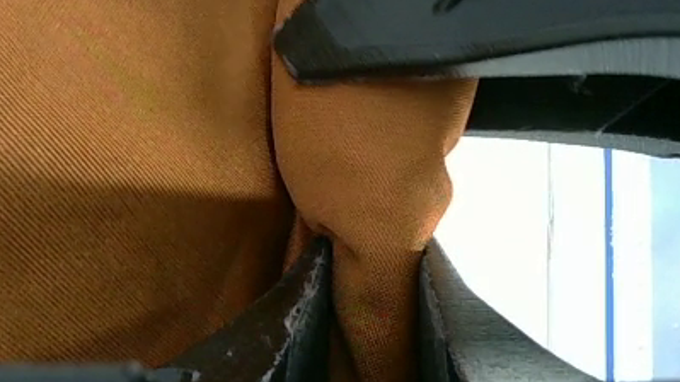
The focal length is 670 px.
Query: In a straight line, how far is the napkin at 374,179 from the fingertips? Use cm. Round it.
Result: 3cm.
